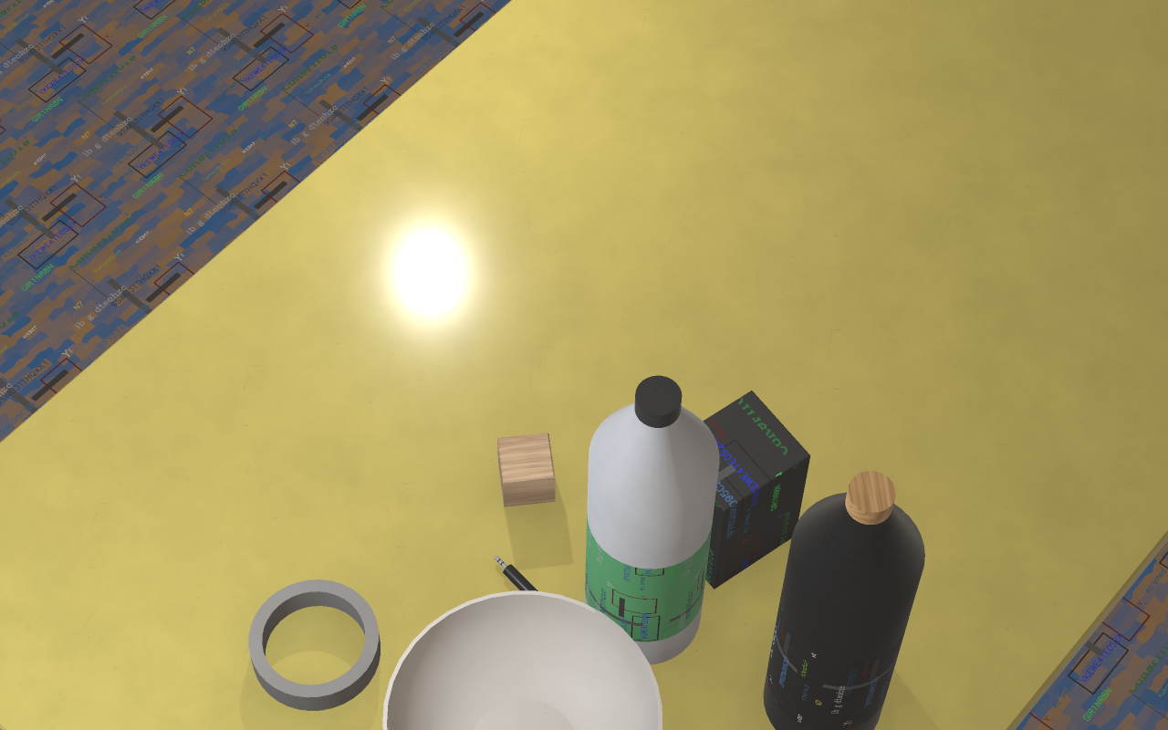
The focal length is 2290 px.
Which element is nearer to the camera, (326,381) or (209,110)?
(326,381)

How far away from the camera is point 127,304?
9.907ft

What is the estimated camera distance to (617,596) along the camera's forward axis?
162.6 centimetres

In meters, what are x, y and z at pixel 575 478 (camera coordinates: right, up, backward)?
(-0.007, -0.089, -1.795)

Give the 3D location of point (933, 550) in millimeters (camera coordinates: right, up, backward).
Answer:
(269, -143, -1764)

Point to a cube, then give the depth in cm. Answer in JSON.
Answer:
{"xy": [526, 469], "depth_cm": 175.3}

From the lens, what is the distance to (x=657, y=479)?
150.0 centimetres

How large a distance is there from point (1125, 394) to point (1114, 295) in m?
0.097

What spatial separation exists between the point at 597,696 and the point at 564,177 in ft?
1.600

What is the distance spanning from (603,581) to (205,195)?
1630mm

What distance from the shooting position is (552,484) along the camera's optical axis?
175.9 centimetres

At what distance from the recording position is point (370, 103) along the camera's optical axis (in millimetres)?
3207

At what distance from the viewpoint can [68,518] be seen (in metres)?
1.771

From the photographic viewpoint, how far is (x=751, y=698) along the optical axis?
5.564 ft

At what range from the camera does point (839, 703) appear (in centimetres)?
159.7

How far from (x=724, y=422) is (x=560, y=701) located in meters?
0.238

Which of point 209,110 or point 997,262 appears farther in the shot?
point 209,110

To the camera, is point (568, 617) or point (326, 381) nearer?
point (568, 617)
